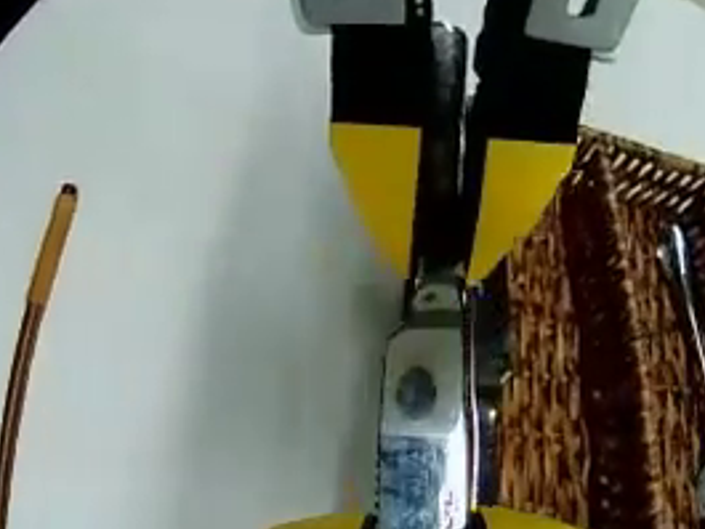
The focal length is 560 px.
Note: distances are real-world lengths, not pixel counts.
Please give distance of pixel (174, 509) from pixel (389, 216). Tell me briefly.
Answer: Somewhere around 14 cm.
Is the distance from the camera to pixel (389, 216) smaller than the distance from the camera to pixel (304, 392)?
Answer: yes
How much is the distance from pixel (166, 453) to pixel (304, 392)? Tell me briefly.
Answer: Looks like 6 cm.
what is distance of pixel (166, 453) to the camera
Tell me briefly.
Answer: Roughly 20 cm from the viewpoint.
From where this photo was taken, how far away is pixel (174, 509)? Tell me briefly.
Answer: It's roughly 19 cm from the lens.
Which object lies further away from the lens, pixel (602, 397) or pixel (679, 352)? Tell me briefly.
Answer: Pixel (679, 352) is the farther one.
